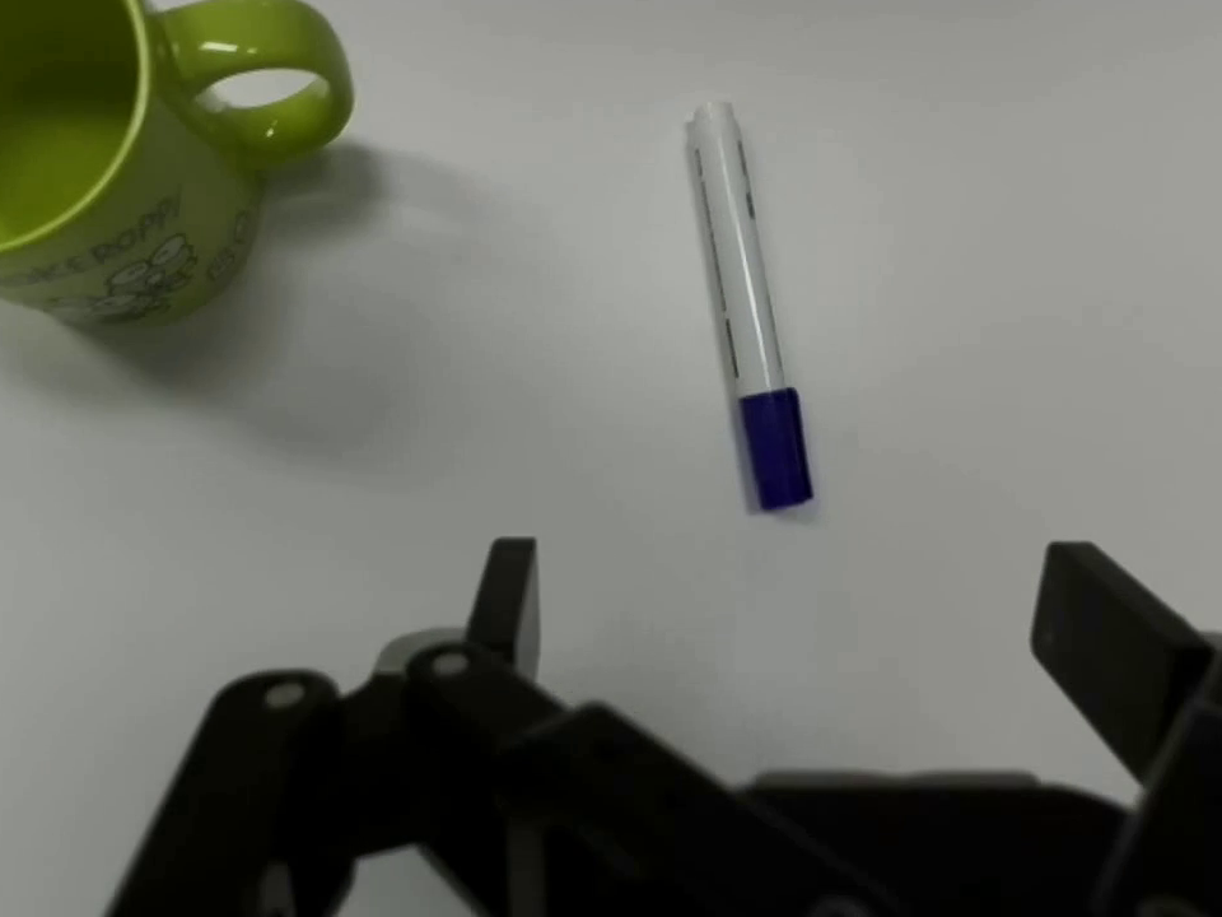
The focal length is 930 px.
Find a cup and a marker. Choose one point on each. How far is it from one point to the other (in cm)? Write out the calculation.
Cup: at (33, 161), depth ≈ 27.4 cm
Marker: at (769, 403), depth ≈ 29.4 cm
Gap across the image ≈ 22.9 cm
Depth gap = 29.4 − 27.4 = 2.0 cm
Total distance = √(gap across the image² + depth gap²) = √(22.9² + 2.0²) = 23.0 cm
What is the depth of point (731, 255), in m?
0.299
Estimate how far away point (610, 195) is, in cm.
30.0
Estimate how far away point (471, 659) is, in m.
0.116
